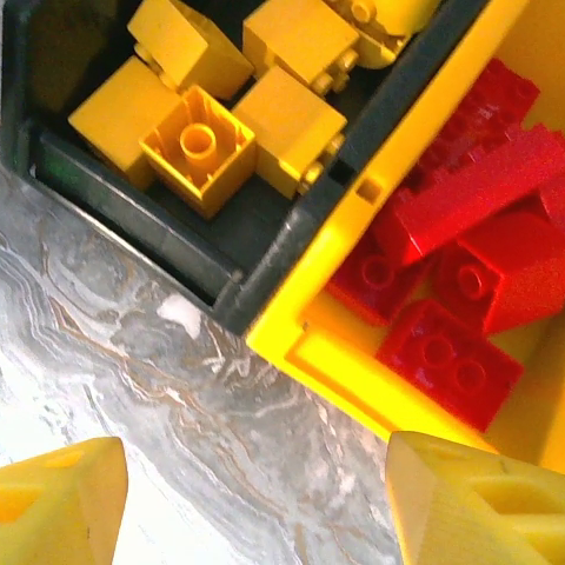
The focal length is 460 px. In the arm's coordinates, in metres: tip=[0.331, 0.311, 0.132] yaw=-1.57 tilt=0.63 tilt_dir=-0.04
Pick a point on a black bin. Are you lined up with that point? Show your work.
Black bin: pixel (127, 194)
Where the gripper would land if lowered straight down: (249, 410)
Gap right in the image ≈ -0.044 m
Gap up in the image ≈ 0.081 m
Image right, in the arm's axes = (cos(yaw), sin(yaw)) = (cos(-1.57), sin(-1.57)) = (0.001, -1.000)
Image up, in the arm's axes = (-sin(yaw), cos(yaw)) = (1.000, 0.001)
Move = gap right · image right + gap up · image up = -0.044 · (0.001, -1.000) + 0.081 · (1.000, 0.001) = (0.081, 0.044) m
Goal = tip + move = (0.331, 0.311) + (0.081, 0.044) = (0.412, 0.355) m
Length of the move = √(0.081² + 0.044²) = 0.092 m
Lined up (within 0.02 m)? 0.092 ≥ 0.02, so no
